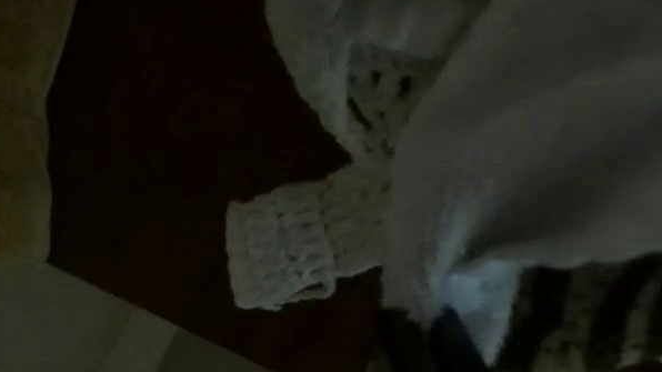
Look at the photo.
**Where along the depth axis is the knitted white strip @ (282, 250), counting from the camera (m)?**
0.324 metres.

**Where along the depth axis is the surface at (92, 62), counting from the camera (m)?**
0.320 metres.

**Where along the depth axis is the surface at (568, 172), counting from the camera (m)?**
0.172 metres.

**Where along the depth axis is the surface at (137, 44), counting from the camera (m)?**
0.305 metres.

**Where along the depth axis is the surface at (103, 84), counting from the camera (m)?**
0.327 metres.

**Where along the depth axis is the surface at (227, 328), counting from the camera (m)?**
0.443 metres.

